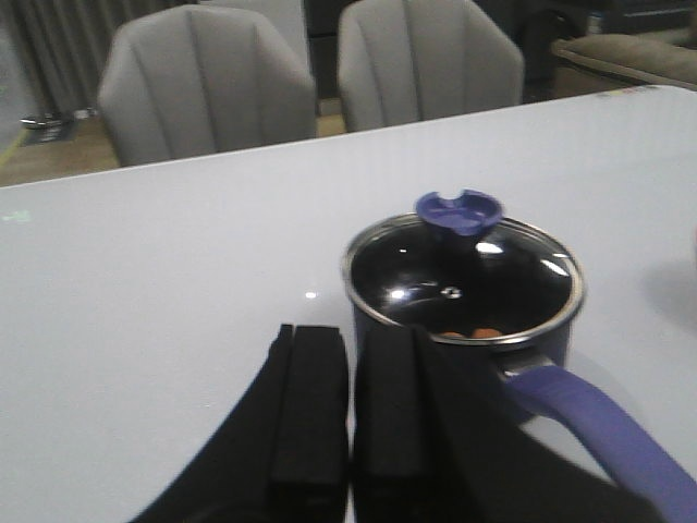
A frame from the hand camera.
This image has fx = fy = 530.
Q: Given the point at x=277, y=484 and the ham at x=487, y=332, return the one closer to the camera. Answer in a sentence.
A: It's the point at x=277, y=484.
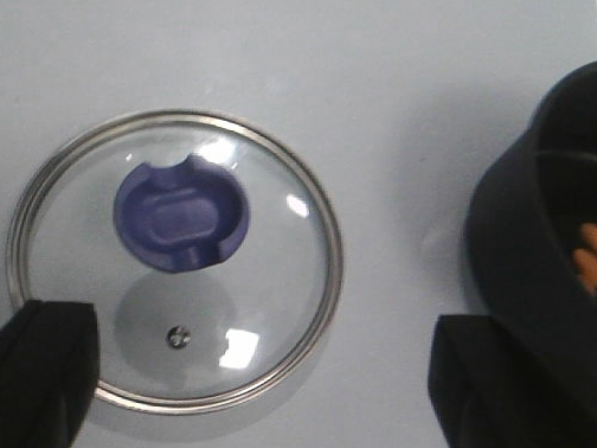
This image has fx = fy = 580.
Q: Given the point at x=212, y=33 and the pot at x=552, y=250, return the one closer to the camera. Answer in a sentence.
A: It's the pot at x=552, y=250.
